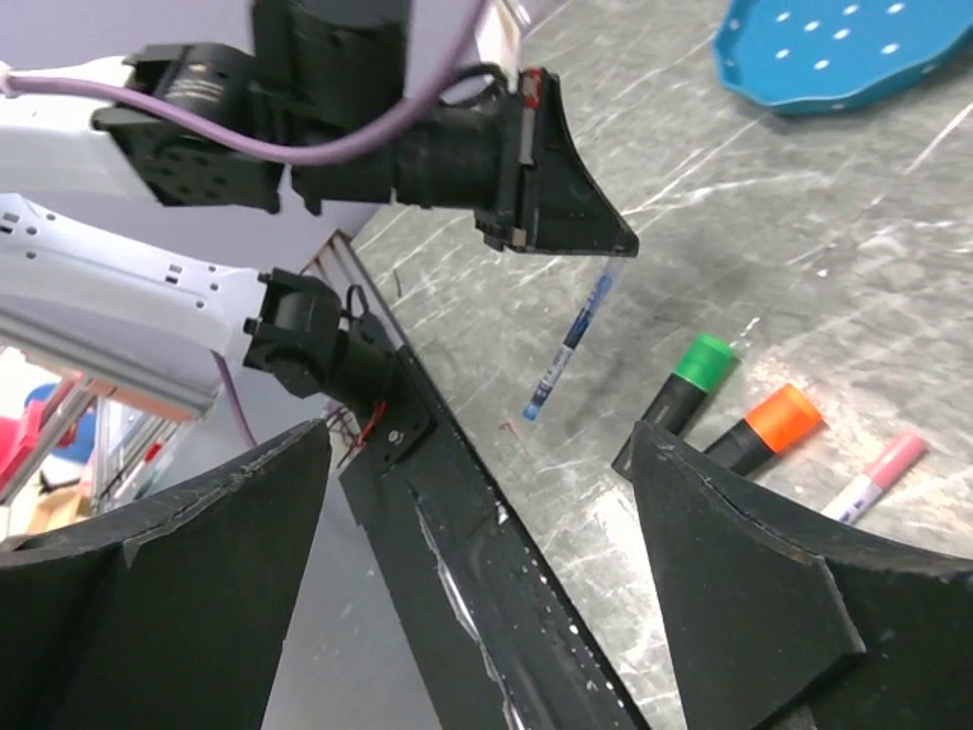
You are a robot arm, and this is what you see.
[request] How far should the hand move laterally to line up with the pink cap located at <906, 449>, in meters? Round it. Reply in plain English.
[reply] Relative to the jaws, the side-to-side position of the pink cap located at <906, 449> is 0.21 m to the right.
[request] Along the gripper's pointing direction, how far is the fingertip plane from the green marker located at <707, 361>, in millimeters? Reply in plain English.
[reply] Only counting the approach direction, the green marker located at <707, 361> is forward of the fingertip plane by 158 mm.
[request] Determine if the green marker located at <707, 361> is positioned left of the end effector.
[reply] No
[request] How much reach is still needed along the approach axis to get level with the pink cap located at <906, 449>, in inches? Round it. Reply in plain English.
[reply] The forward offset of the pink cap located at <906, 449> from the gripper's fingertips along the gripper's pointing direction is 3 in.
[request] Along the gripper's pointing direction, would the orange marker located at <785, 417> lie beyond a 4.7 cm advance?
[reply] Yes
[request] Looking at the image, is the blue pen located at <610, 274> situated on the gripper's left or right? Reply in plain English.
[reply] With respect to the fingers, the blue pen located at <610, 274> is located on the right.
